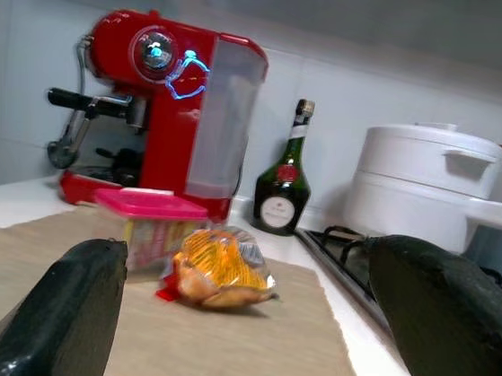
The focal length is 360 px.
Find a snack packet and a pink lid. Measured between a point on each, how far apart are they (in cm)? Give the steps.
Snack packet: pixel (219, 271), depth ≈ 26.7 cm
Pink lid: pixel (129, 204), depth ≈ 27.7 cm
Gap in the image plane ≈ 8.5 cm
Depth gap = 27.7 - 26.7 = 1.0 cm
Total distance = sqrt(gap in the image plane^2 + depth gap^2) = sqrt(8.5^2 + 1.0^2) = 8.6 cm
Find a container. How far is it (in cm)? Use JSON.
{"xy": [154, 222], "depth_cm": 28.7}
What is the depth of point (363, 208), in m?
0.56
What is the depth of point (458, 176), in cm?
49.0
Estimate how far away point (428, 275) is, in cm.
7.3
